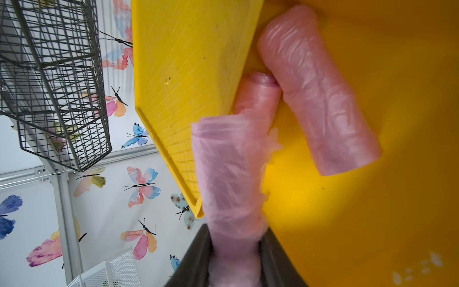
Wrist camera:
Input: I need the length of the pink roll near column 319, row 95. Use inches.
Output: Probably 4.0 inches.
